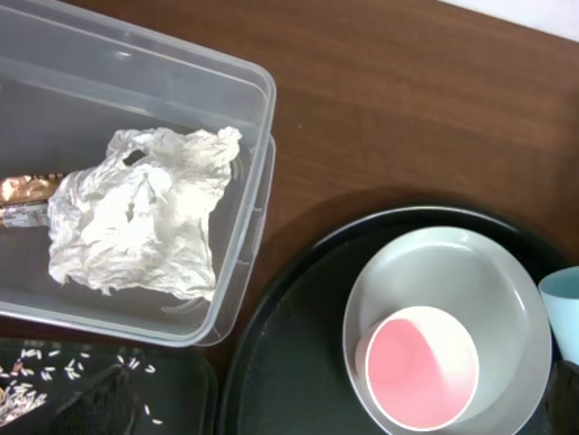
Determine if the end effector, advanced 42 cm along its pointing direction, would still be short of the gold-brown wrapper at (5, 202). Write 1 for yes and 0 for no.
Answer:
0
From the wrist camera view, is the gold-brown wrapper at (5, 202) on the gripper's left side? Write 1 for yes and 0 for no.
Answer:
1
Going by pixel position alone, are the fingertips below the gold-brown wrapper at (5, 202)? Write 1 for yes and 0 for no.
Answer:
1.
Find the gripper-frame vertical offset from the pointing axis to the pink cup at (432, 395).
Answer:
The gripper should go 0.151 m down.
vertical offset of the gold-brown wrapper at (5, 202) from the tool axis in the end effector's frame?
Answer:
Move the gripper 0.036 m down.
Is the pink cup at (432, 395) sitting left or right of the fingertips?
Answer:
Right.
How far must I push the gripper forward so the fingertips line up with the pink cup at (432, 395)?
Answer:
0.141 m from the fingertips.
